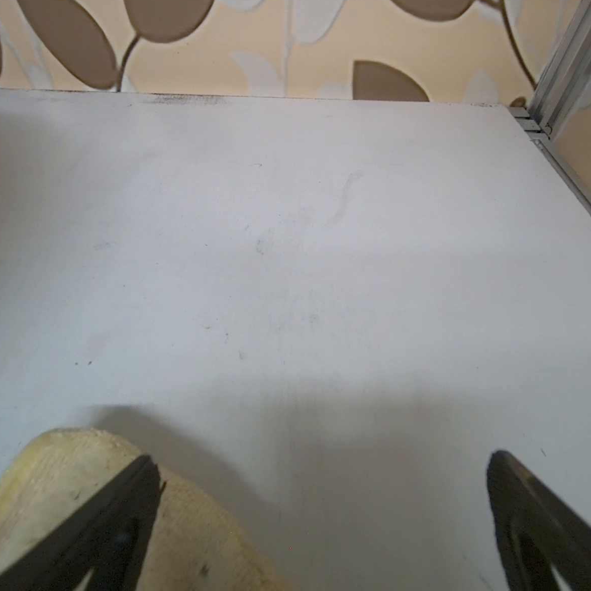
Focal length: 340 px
On the wrist cam picture, the pale yellow cloth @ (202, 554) is away from where the fingers aim, vertically, by 43mm down.
To grasp the pale yellow cloth, the jaws have to slide left.
Relative to the camera, the pale yellow cloth sits at a depth of 117mm.
